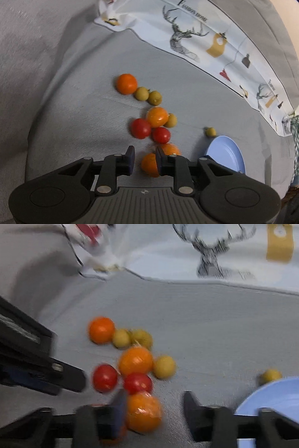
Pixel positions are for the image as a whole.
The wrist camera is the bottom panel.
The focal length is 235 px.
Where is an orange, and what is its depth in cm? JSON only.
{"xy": [144, 411], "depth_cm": 20.7}
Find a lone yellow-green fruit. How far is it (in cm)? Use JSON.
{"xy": [270, 375], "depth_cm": 24.6}
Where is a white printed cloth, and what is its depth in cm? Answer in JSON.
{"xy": [220, 241], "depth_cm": 47.6}
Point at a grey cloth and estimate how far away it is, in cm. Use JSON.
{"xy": [220, 331], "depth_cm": 32.9}
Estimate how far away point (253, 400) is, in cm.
21.5
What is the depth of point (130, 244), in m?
0.541
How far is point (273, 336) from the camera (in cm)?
31.6
